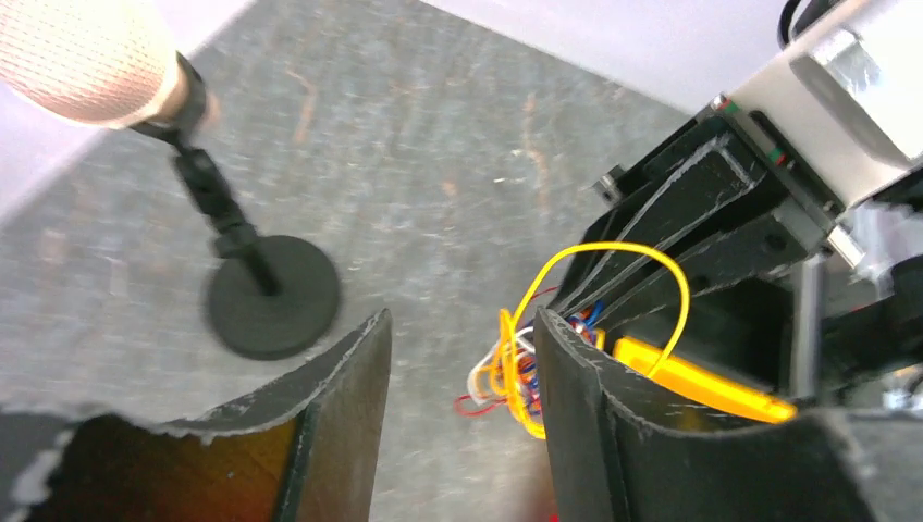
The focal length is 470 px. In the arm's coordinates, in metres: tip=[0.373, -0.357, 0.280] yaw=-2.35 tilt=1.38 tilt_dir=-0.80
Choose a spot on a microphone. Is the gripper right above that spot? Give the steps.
Microphone: pixel (94, 64)
Going straight down, the gripper lands at: (424, 444)
Gap right in the image ≈ -0.118 m
Gap up in the image ≈ 0.066 m
Image right, in the arm's axes = (cos(yaw), sin(yaw)) = (cos(-2.35), sin(-2.35)) = (-0.703, -0.711)
Image up, in the arm's axes = (-sin(yaw), cos(yaw)) = (0.711, -0.703)
Move = gap right · image right + gap up · image up = -0.118 · (-0.703, -0.711) + 0.066 · (0.711, -0.703) = (0.130, 0.037) m
Target = tip + move = (0.373, -0.357) + (0.130, 0.037) = (0.503, -0.320) m
Length of the move = √(0.130² + 0.037²) = 0.135 m
Lined up (within 0.02 m)? 0.135 ≥ 0.02, so no
